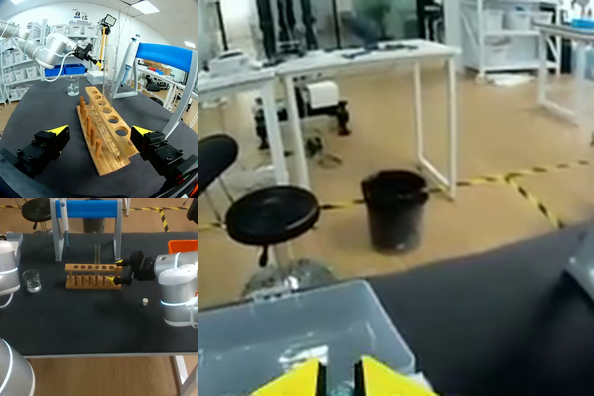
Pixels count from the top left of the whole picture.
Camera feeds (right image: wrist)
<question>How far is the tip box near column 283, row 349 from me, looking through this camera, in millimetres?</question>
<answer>It's roughly 248 mm from the lens.</answer>
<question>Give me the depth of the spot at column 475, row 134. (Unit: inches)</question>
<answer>I'd say 110.4 in.</answer>
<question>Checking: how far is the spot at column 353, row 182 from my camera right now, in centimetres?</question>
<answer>Estimated at 225.0 cm.</answer>
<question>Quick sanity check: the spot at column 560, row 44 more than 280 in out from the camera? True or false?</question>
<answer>False.</answer>
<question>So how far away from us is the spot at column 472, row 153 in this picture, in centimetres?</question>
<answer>The camera is 251.4 cm from the spot at column 472, row 153.</answer>
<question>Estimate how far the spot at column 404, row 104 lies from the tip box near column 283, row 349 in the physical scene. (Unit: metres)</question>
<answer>Approximately 3.461 m.</answer>
